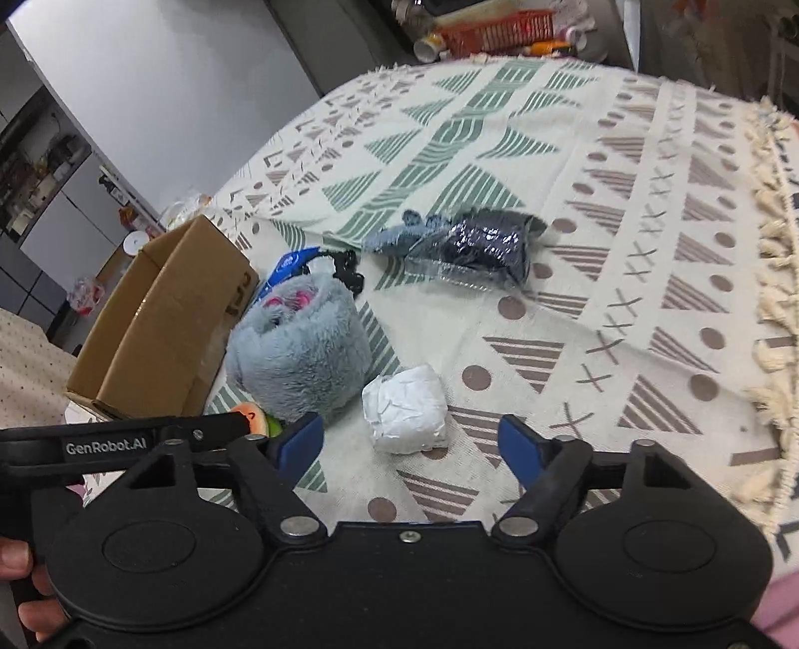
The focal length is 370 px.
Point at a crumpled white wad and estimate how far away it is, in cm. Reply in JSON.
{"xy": [407, 407], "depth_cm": 18.6}
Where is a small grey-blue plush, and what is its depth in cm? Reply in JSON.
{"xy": [399, 234], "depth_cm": 24.3}
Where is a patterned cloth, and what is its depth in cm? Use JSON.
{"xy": [623, 249], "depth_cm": 22.0}
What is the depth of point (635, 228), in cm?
22.5
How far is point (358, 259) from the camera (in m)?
0.30
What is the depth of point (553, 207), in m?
0.26
